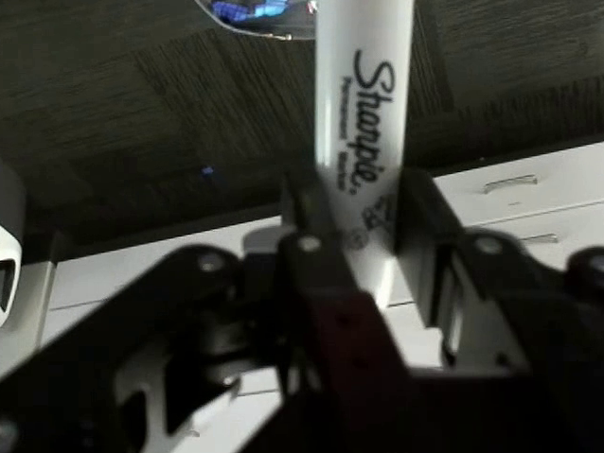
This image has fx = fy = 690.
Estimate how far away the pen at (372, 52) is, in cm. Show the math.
Physical span ≈ 2.1 cm
Opposite edges: (315, 50), (411, 54)
Span in the image = √((411 − 315)² + (54 − 50)²) = 96 px
Distance from the camera = focal length × physical span ÷ span in the image = 690 × 2.1 ÷ 96 = 15.1 cm
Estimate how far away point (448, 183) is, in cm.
176.0
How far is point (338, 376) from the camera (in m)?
0.086
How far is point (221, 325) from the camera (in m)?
0.117
